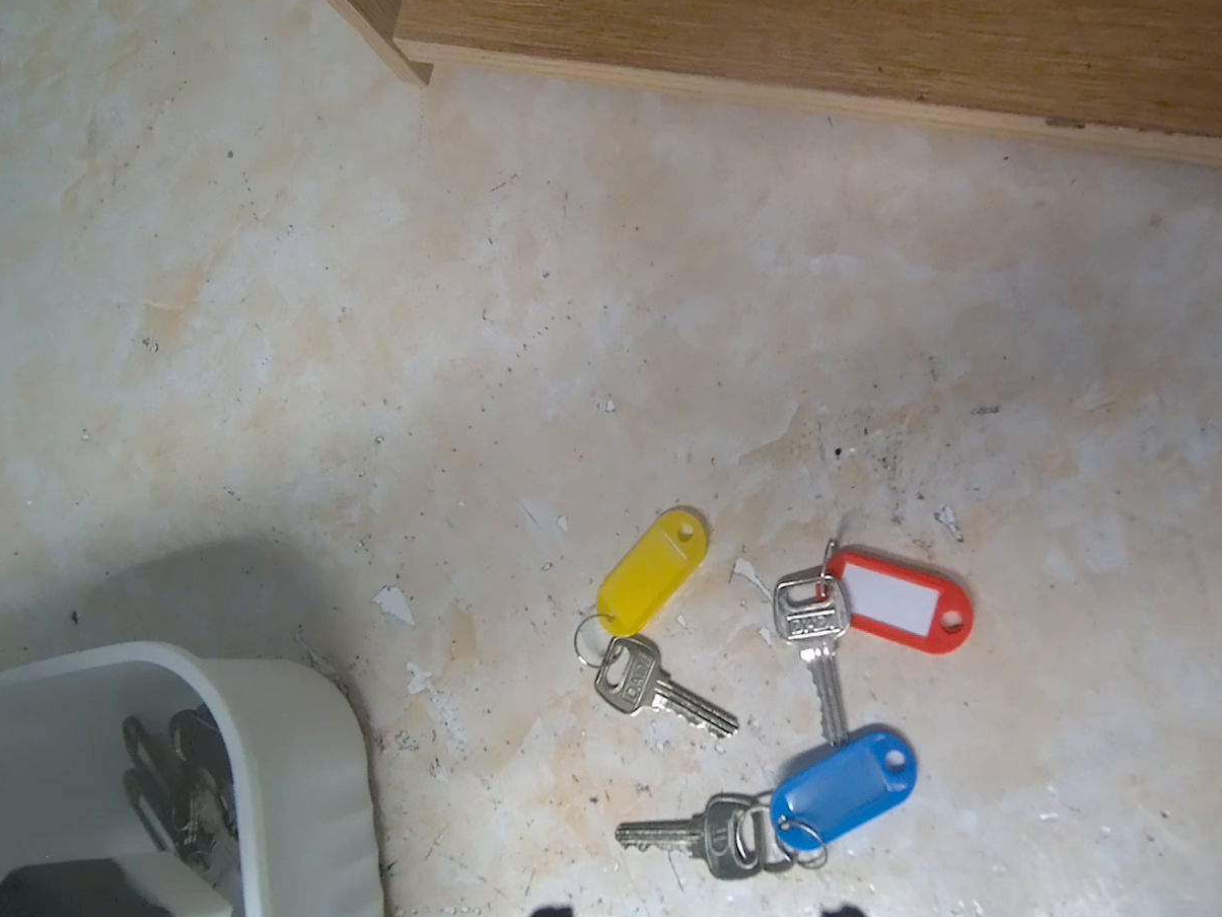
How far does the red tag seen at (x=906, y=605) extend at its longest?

My estimate is 4.0 centimeters.

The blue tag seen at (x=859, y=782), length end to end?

It's about 4.8 centimeters long.

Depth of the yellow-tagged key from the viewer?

Somewhere near 23.6 centimeters.

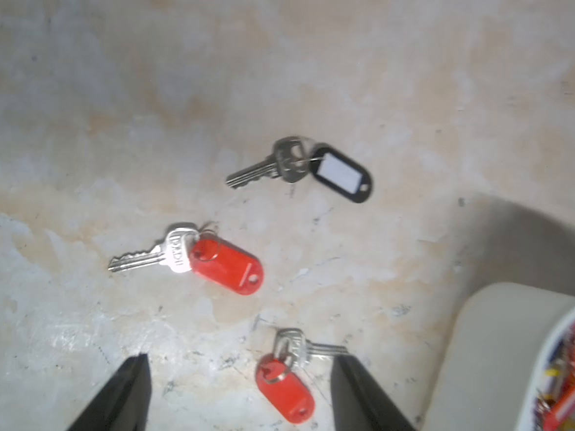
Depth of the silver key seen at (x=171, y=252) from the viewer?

Somewhere near 19.1 centimeters.

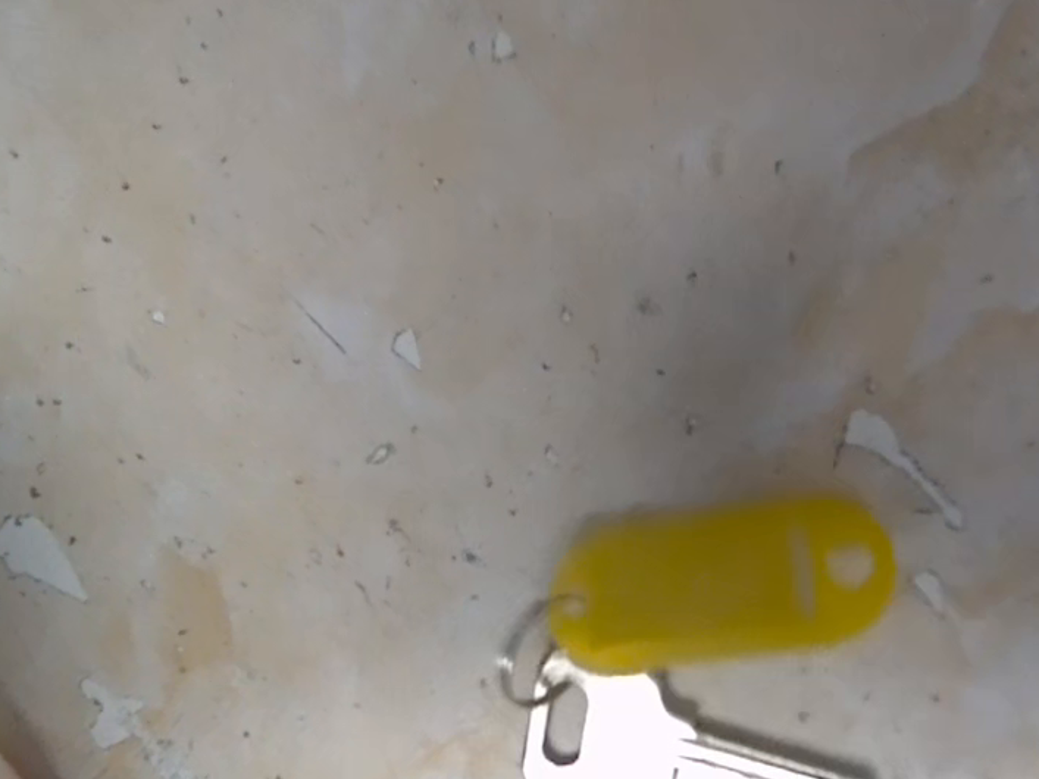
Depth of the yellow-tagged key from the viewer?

Somewhere near 13.9 centimeters.

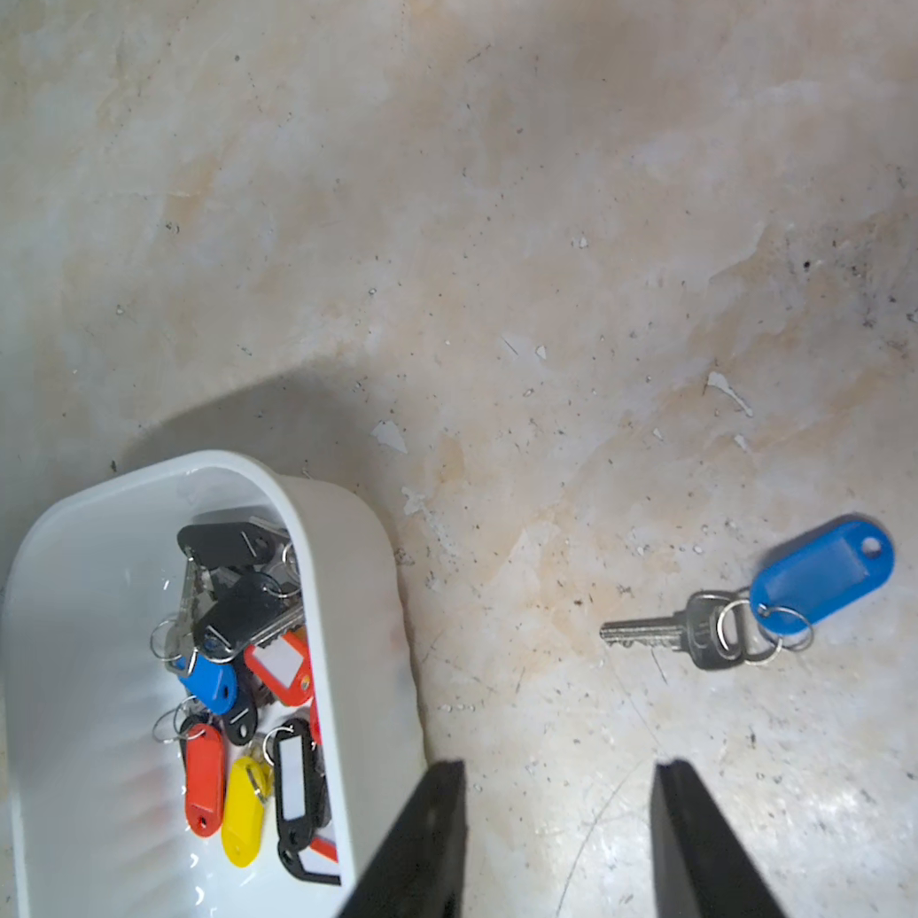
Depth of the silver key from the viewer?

Somewhere near 21.2 centimeters.

